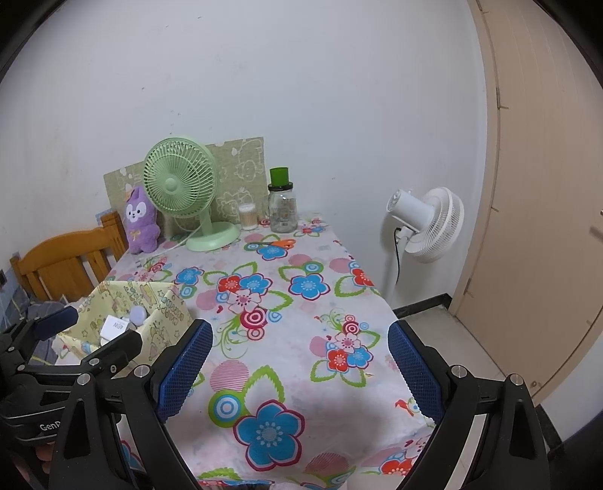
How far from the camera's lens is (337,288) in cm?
44.3

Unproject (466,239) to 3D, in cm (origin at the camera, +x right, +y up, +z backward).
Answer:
(92.2, 10.4, -104.1)

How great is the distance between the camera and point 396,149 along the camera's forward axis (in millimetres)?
751

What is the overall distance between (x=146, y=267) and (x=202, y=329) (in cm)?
60.4

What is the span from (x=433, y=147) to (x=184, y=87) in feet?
3.118

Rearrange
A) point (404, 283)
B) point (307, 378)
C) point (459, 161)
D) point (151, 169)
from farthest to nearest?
point (404, 283), point (459, 161), point (151, 169), point (307, 378)

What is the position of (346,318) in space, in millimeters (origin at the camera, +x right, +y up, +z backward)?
(79, -101, -373)

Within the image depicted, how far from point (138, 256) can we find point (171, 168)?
344 mm

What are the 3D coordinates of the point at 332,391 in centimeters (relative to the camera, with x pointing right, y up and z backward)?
(4.3, -17.0, -26.1)

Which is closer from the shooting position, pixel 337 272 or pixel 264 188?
pixel 337 272

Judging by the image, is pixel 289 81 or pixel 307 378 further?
pixel 289 81

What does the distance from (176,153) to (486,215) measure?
1.300 metres

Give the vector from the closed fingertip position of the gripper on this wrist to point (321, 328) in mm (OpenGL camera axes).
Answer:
(34, -75, -229)

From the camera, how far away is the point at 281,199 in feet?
2.068

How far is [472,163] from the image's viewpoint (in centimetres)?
82.7

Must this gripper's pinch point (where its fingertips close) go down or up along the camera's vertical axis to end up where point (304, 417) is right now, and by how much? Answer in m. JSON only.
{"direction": "down", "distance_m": 0.155}

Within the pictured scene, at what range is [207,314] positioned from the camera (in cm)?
39.6

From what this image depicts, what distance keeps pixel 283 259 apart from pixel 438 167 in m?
0.795

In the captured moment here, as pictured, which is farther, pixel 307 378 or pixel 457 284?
pixel 457 284

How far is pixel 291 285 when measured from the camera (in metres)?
0.458

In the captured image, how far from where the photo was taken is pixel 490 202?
2.721ft

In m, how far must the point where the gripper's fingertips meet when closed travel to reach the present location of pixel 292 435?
0.186

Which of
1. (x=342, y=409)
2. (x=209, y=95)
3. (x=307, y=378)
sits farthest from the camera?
(x=209, y=95)

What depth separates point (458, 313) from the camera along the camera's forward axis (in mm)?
1173

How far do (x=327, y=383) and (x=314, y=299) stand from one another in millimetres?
173

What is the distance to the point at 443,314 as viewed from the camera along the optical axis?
1.248m

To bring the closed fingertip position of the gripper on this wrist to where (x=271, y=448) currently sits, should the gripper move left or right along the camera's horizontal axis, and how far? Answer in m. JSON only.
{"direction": "left", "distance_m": 0.033}
